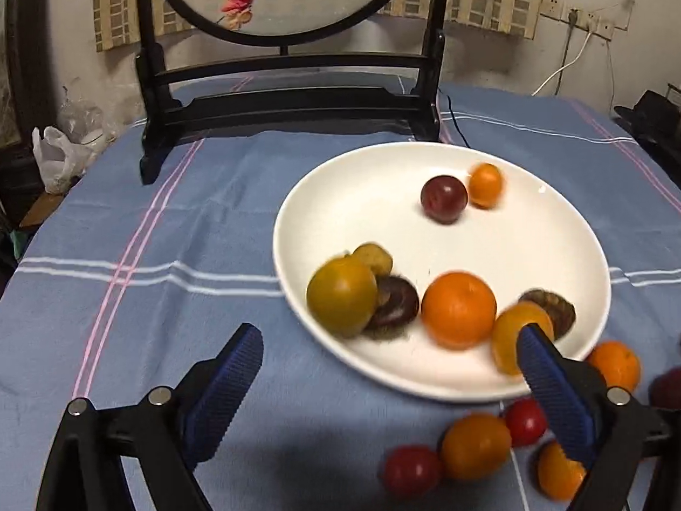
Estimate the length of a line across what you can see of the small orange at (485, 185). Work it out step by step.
True size ≈ 4.2 cm
Opposite edges: (481, 208), (489, 163)
Apparent size = √((489 − 481)² + (208 − 163)²) = 46 px
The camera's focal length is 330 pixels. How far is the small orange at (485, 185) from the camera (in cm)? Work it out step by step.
Depth = focal length × true size / apparent size = 330 × 4.2 / 46 = 30.1 cm
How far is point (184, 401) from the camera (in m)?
0.065
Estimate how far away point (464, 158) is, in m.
0.325
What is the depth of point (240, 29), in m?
0.282
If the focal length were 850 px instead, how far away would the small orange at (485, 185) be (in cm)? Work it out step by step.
Depth = focal length × true size / apparent size = 850 × 4.2 / 46 = 77.6 cm
